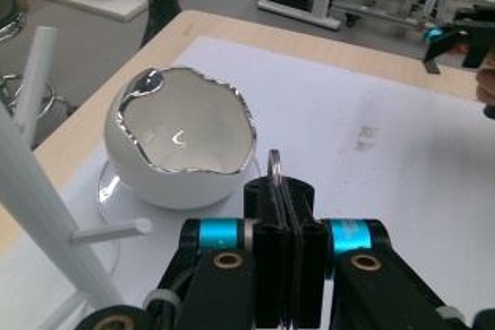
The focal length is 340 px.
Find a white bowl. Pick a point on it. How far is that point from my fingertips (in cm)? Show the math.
Where the fingertips would meet: at (273, 208), depth ≈ 11.2 cm
White bowl: at (179, 130), depth ≈ 34.7 cm
Ahead = object depth - fingertip depth = 34.7 - 11.2 = 23.5 cm
Right of the fingertips ≈ -7.3 cm
Down from the fingertips ≈ -6.5 cm
Total distance = √(ahead² + right² + down²) = √(23.5² + (-7.3)² + (-6.5)²) = 25.5 cm
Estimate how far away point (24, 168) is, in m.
0.126
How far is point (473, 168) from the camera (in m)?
0.407
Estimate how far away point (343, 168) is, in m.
0.393
